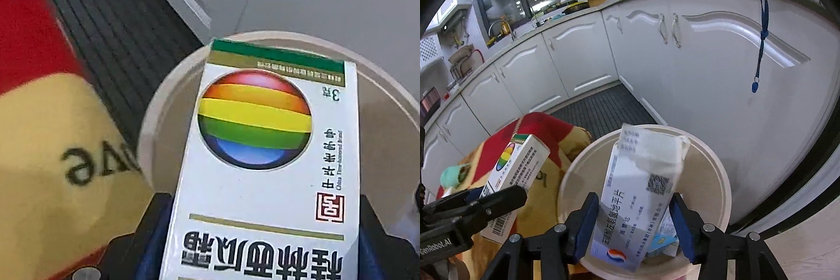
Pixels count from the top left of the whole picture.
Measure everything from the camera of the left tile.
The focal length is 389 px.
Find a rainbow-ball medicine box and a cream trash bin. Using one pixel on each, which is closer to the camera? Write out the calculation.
Rainbow-ball medicine box: pixel (264, 204), depth ≈ 9.9 cm
Cream trash bin: pixel (164, 116), depth ≈ 26.1 cm
Comparison: 9.9 < 26.1
Closer to the camera: rainbow-ball medicine box
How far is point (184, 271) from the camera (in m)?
0.088
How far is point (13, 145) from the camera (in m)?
0.141
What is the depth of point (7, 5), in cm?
18.0
